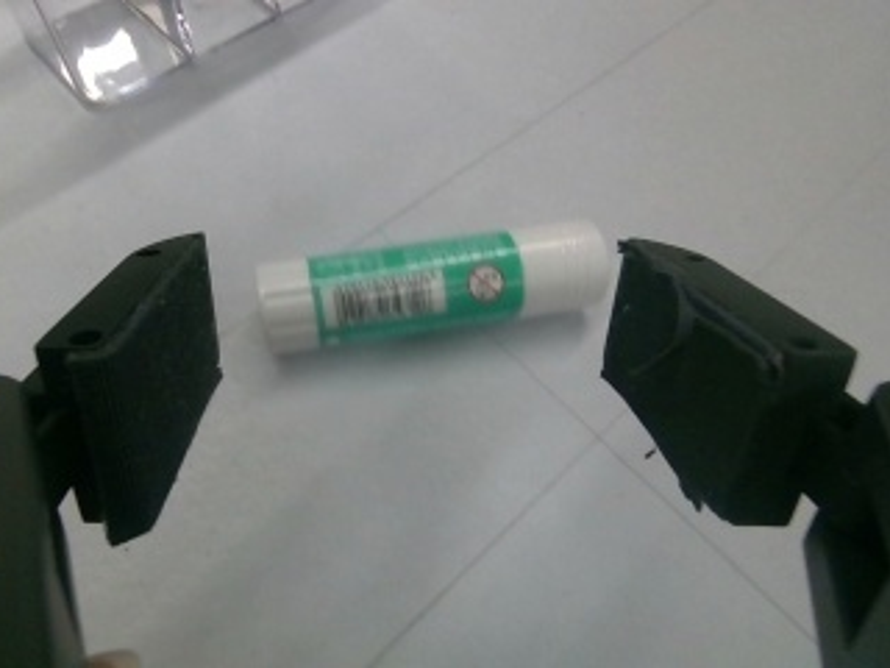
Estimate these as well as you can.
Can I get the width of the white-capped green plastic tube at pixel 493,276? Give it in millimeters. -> A grasp on the white-capped green plastic tube at pixel 493,276 requires a jaw opening of about 23 mm.
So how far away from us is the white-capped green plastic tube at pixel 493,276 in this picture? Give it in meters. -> The camera is separated from the white-capped green plastic tube at pixel 493,276 by 0.162 m.
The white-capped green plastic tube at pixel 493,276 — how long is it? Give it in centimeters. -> Measured along its longest side, the white-capped green plastic tube at pixel 493,276 is about 9.5 cm.
